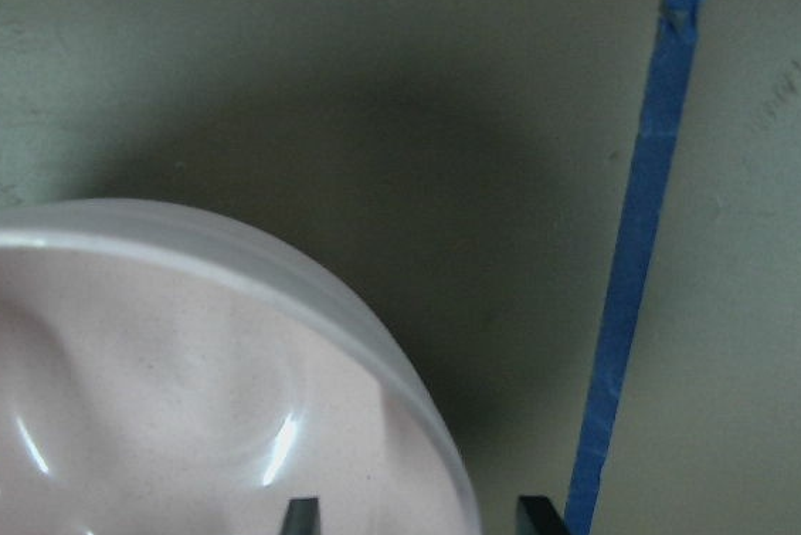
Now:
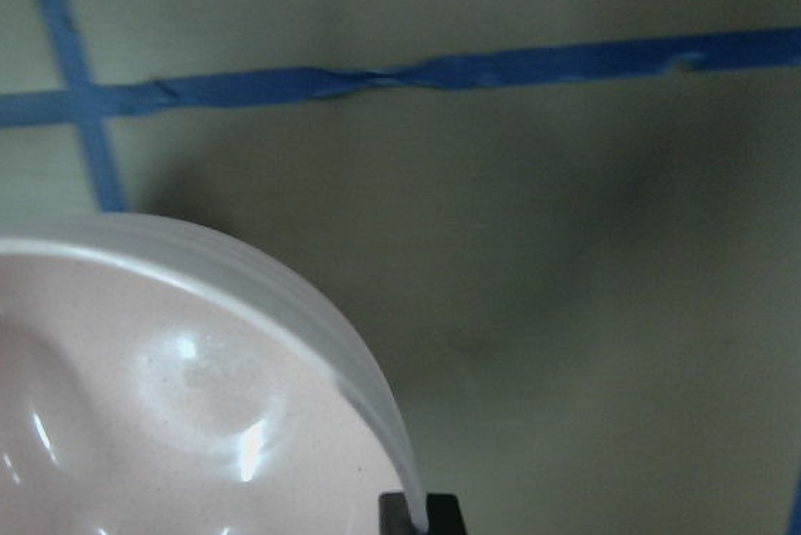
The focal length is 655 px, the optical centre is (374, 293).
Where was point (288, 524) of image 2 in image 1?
out of view
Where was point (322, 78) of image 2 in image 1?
out of view
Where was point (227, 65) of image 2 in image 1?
out of view
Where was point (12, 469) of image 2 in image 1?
moved
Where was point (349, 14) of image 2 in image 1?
out of view
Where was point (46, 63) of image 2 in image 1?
out of view
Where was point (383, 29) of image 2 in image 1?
out of view
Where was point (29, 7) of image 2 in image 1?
out of view
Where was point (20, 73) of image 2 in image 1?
out of view
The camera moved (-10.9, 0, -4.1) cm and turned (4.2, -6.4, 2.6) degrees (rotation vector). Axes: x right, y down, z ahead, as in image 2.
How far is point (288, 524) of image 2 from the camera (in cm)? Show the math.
Match in image 1: out of view, so can't triangulate
Estimated depth: about 20.4 cm
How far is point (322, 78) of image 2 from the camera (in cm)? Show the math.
Match in image 1: out of view, so can't triangulate
Estimated depth: about 19.5 cm
